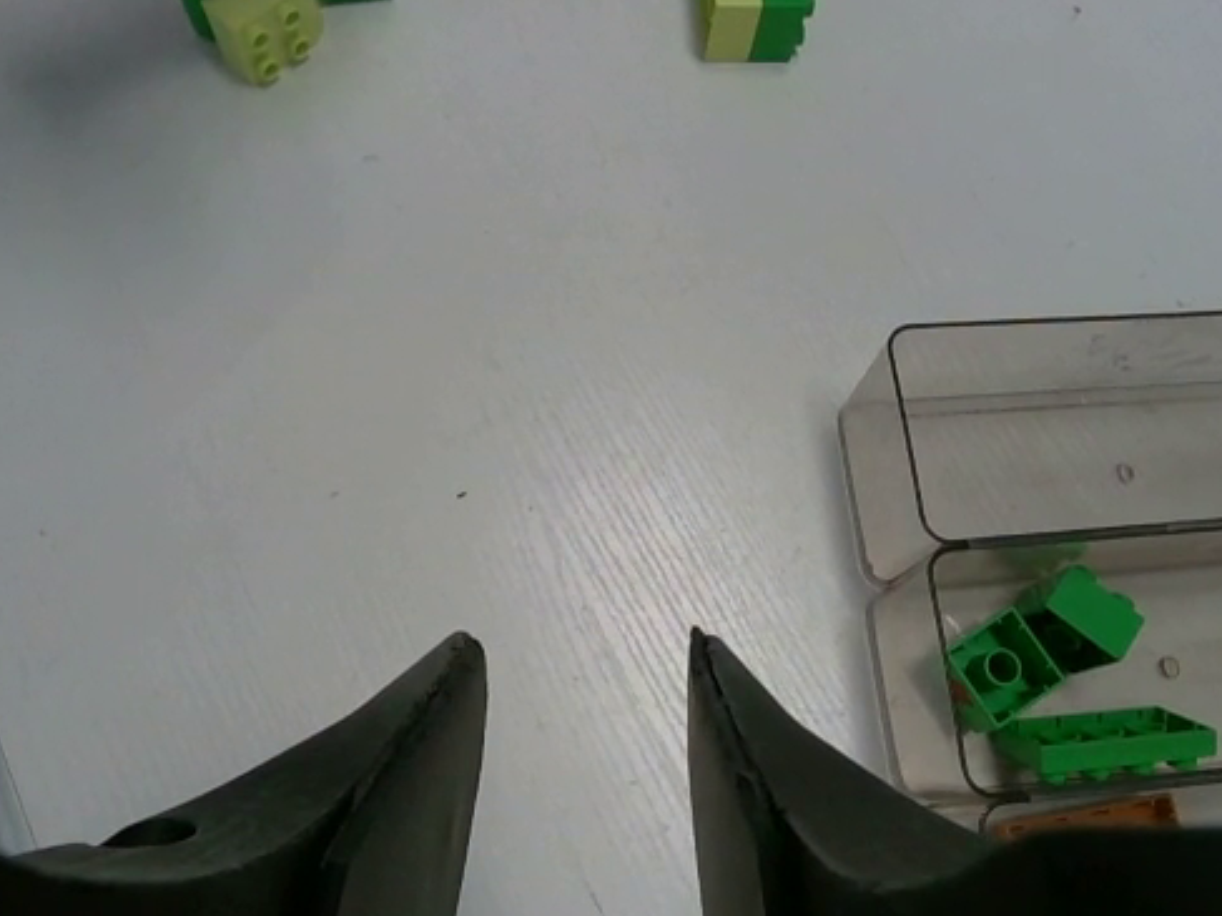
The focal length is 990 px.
Query: Rotate the picture 90 degrees clockwise: which edge, bottom or top, is the yellow-green lego @ <264, 13> now closer to? Return JSON.
Result: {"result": "top"}
Query: Is the horizontal gap from the yellow-green lego @ <264, 13> to the left edge bigger than half the image width? Return JSON.
Result: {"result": "no"}
